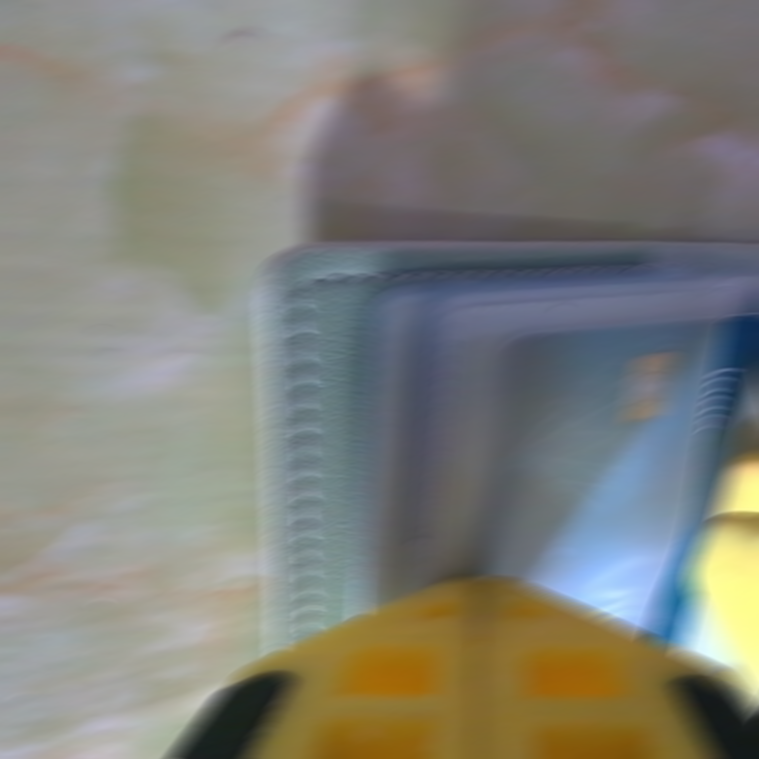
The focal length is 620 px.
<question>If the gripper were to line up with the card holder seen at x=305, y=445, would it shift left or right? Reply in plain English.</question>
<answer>To center on the card holder seen at x=305, y=445, the arm must translate left.</answer>
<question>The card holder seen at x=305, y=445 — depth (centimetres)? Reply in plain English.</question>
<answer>The scene depth at the card holder seen at x=305, y=445 is 7.6 centimeters.</answer>
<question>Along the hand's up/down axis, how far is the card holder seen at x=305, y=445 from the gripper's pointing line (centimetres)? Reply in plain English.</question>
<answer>The end-effector-frame vertical offset from the gripper line to the card holder seen at x=305, y=445 comes out to 2.8 centimeters up.</answer>
